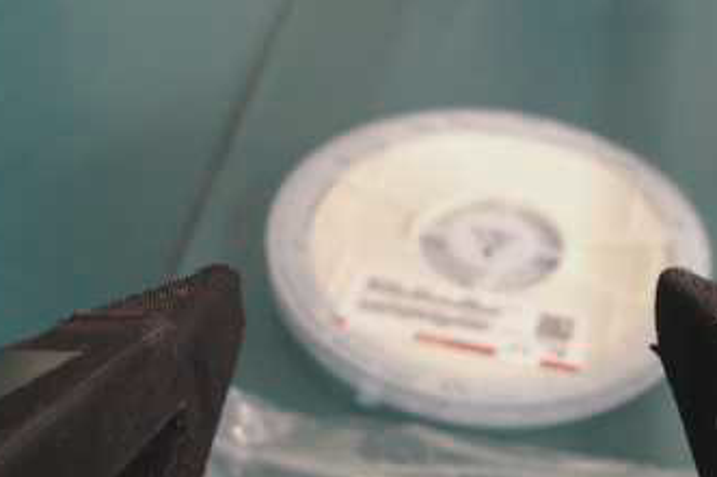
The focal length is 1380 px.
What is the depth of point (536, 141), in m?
0.587
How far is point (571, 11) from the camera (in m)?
0.674
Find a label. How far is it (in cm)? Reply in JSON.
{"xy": [428, 314], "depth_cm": 50.5}
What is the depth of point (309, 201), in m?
0.545
